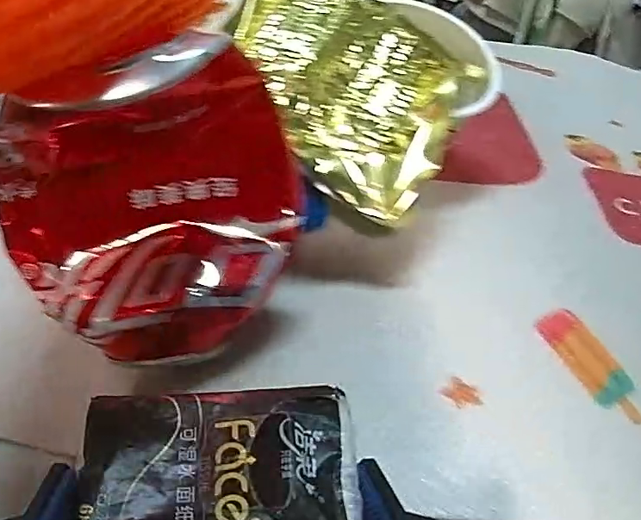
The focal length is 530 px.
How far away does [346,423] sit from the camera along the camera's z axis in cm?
11.6

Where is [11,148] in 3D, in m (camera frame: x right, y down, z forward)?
(-0.087, -0.036, 0.133)

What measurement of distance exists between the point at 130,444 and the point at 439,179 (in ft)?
0.680

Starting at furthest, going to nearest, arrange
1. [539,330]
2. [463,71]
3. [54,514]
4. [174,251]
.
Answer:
1. [463,71]
2. [539,330]
3. [174,251]
4. [54,514]

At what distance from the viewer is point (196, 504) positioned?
0.096 m

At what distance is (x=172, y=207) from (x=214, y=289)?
0.028 metres

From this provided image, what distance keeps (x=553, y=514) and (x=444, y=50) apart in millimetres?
212

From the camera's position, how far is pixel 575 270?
0.209 metres

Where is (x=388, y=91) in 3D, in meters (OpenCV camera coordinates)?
(0.030, -0.070, 0.214)

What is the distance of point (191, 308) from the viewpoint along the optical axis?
0.155 m

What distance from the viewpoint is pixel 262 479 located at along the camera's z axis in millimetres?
102

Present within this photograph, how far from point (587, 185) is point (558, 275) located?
0.303ft

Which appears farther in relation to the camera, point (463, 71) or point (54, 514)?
point (463, 71)

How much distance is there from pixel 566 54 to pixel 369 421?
494mm

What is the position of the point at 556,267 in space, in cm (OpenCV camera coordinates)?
(10.1, 0.0, 21.1)

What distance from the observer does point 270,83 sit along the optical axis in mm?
193

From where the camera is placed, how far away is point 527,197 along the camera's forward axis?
10.04 inches

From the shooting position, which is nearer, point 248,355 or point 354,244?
point 248,355

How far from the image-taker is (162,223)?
15.5cm

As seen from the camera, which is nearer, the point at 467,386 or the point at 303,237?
the point at 467,386

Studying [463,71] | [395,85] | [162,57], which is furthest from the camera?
[463,71]

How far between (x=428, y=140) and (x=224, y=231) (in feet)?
0.314

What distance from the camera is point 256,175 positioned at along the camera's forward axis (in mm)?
161
